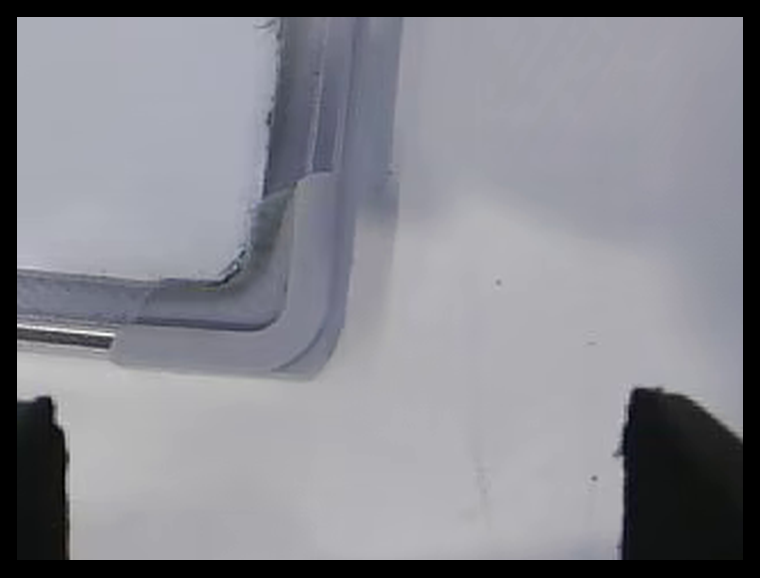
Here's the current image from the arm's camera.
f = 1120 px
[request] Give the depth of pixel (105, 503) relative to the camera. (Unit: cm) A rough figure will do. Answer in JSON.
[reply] {"value_cm": 26}
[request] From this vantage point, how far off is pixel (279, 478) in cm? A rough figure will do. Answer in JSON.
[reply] {"value_cm": 26}
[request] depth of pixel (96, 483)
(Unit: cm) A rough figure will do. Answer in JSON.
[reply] {"value_cm": 26}
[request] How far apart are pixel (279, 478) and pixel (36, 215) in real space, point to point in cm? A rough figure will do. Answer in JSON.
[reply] {"value_cm": 8}
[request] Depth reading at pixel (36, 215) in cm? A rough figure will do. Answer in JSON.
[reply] {"value_cm": 27}
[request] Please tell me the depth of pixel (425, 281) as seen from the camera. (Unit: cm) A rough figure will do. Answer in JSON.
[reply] {"value_cm": 27}
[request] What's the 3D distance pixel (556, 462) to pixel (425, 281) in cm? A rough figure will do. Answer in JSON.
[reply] {"value_cm": 5}
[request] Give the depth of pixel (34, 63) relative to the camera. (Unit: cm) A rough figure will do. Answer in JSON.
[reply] {"value_cm": 27}
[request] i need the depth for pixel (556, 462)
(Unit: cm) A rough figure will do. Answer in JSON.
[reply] {"value_cm": 27}
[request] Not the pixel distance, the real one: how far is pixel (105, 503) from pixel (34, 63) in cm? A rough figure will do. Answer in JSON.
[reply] {"value_cm": 11}
